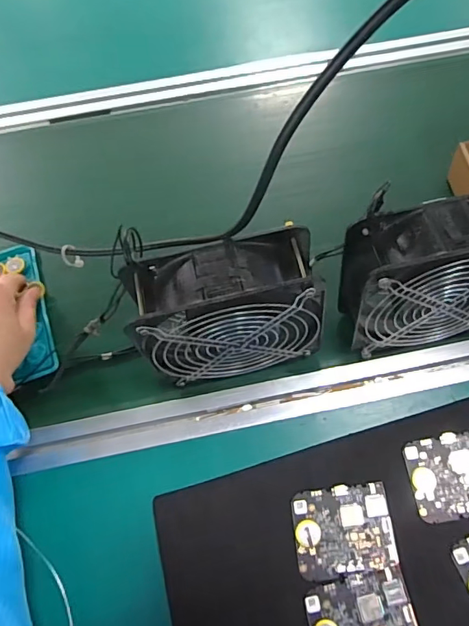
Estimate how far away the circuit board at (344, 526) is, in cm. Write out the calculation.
Opposite edges: (294, 540), (391, 521)
Real span: about 8.0 cm
Span in pixels = sqrt((391 - 294)^2 + (540 - 521)^2) = 99 px
Focal length: about 470 px
Distance from the camera = focal length * real span / span in pixels = 470 * 8.0 / 99 = 38.0 cm
